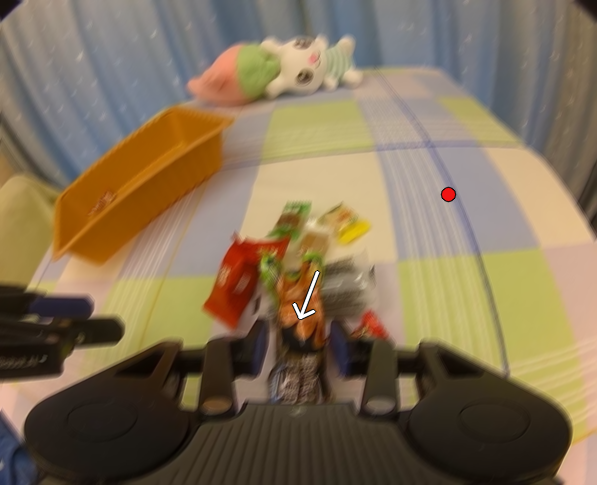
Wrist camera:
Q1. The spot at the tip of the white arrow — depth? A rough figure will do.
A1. 14 centimeters

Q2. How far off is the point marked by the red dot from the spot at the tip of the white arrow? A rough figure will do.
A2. 21 centimeters

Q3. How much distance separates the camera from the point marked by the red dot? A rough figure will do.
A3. 25 centimeters

